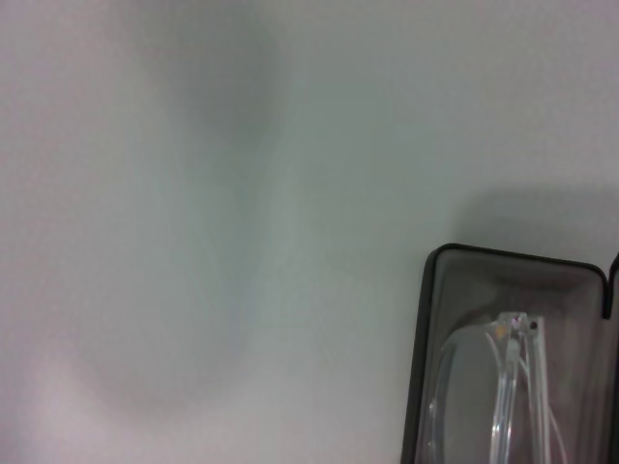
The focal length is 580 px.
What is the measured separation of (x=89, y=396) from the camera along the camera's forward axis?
0.219m

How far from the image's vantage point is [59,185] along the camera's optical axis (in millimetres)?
225

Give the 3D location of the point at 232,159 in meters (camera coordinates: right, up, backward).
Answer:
(-0.033, 0.029, -0.229)

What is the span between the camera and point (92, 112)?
229mm

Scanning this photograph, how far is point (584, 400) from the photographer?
21.0 centimetres

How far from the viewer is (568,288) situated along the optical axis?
8.40 inches

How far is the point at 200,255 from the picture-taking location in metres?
0.225

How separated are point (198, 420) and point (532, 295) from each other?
131mm

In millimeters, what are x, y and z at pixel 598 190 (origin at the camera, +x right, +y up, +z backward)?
(112, 17, -235)

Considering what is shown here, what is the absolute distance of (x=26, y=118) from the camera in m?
0.228

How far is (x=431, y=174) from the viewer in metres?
0.233

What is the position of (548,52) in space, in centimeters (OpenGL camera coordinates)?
(9.6, 7.5, -24.3)

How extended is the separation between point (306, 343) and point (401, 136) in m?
0.090

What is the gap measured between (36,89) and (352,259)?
140 mm

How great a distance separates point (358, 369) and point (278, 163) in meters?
0.086

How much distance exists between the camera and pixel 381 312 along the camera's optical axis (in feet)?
0.742

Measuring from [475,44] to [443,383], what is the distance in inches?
5.35

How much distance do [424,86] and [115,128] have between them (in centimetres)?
12.3
